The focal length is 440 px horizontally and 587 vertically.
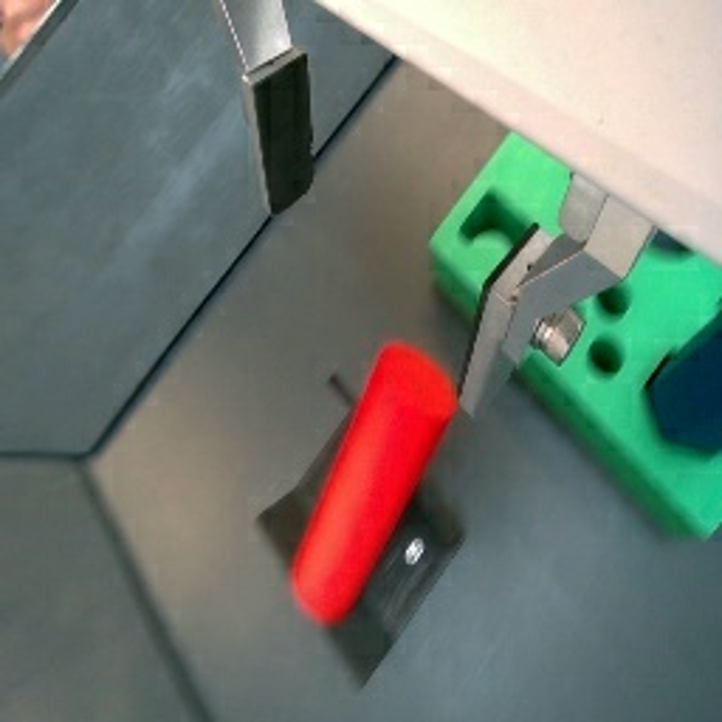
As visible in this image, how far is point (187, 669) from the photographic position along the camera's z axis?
14.40 inches

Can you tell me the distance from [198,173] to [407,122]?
0.204 metres

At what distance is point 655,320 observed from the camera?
29.1 cm

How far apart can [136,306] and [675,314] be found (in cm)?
43.9

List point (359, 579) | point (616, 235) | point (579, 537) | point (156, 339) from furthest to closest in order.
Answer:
point (156, 339) → point (579, 537) → point (359, 579) → point (616, 235)

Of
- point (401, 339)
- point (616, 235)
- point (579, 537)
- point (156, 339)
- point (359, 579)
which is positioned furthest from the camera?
point (156, 339)

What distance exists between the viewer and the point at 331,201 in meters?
0.432

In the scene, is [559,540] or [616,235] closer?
[616,235]

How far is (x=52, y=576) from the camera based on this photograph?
368 millimetres

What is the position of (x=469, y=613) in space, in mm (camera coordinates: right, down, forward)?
(87, 141, 325)

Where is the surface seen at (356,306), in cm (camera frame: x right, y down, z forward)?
(0.3, -3.7, 40.1)

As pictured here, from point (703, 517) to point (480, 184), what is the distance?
0.222m

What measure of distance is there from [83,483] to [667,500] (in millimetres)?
479

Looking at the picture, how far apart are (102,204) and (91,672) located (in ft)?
0.965

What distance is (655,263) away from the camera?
0.299 meters

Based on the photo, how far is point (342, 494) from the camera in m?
0.271

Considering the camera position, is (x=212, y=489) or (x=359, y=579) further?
(x=212, y=489)

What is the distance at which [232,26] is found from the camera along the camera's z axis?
129mm

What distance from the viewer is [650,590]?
30.1 cm

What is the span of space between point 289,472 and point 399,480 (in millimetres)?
153

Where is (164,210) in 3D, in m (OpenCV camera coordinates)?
(-0.175, -0.106, 0.409)

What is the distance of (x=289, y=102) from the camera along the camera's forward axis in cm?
14.3

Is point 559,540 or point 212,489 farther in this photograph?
point 212,489
